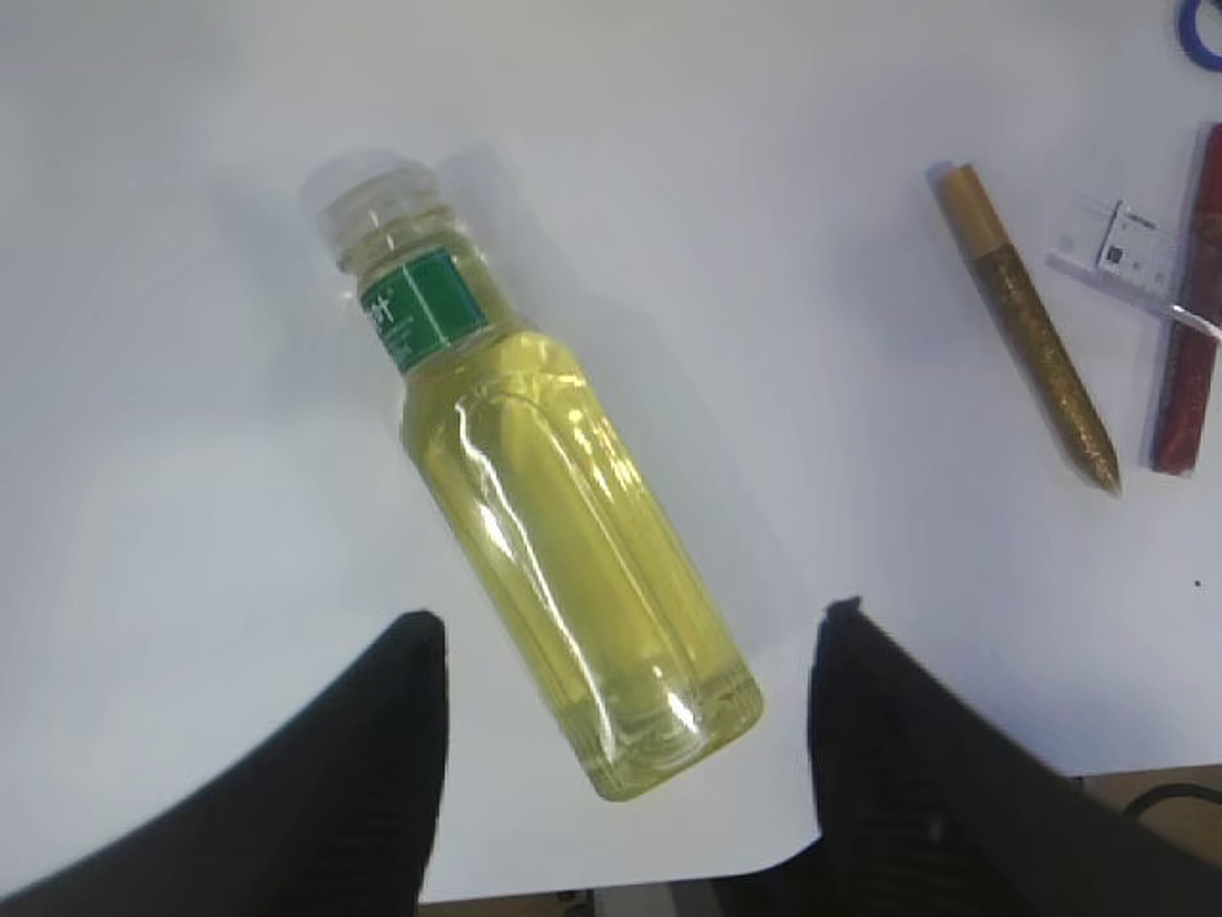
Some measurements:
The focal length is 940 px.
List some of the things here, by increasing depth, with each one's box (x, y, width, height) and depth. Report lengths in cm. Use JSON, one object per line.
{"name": "yellow glass bottle", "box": [307, 155, 455, 645], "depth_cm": 27.5}
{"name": "clear plastic piece", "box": [1048, 193, 174, 147], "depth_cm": 33.3}
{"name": "gold glitter pen", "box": [939, 164, 182, 331], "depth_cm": 33.5}
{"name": "dark red stick", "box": [1151, 124, 71, 352], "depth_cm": 34.4}

